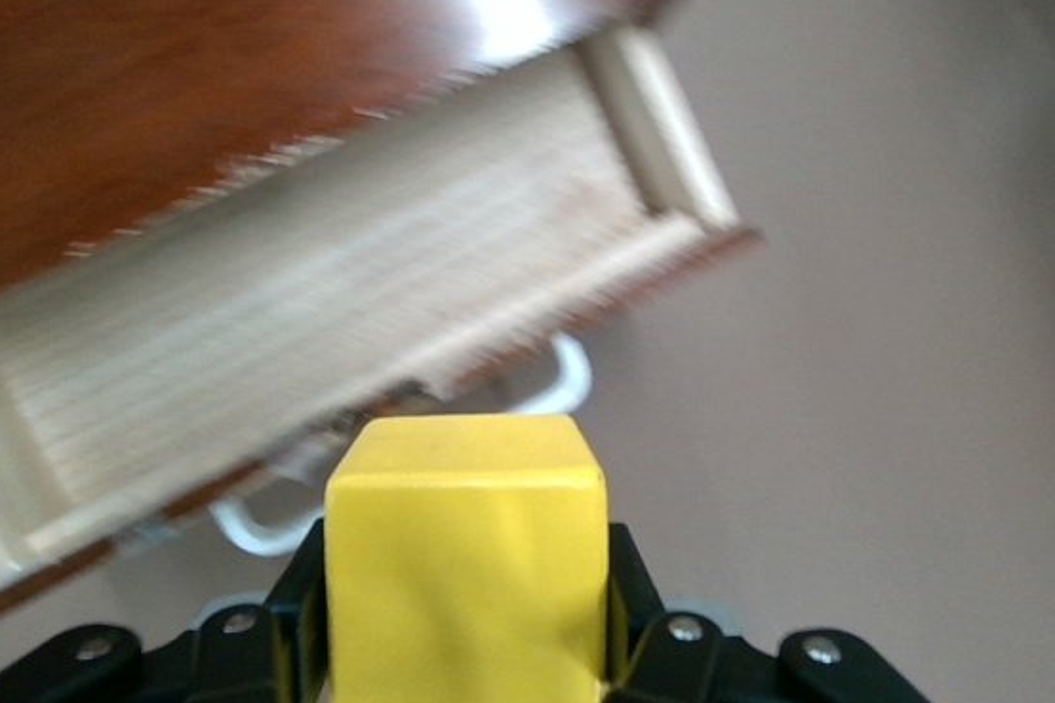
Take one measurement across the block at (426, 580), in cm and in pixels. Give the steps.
Real size: about 5.2 cm
Edge pixels: (325, 583), (607, 575)
Size in pixels = sqrt((607 - 325)^2 + (583 - 575)^2) = 282 px
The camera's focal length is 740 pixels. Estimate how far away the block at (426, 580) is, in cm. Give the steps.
Distance from the camera = focal length * real size / size in pixels = 740 * 5.2 / 282 = 13.6 cm
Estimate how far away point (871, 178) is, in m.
0.49
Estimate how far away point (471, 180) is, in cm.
34.8
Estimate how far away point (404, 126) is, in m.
0.34
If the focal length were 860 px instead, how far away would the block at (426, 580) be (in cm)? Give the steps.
Distance from the camera = focal length * real size / size in pixels = 860 * 5.2 / 282 = 15.9 cm
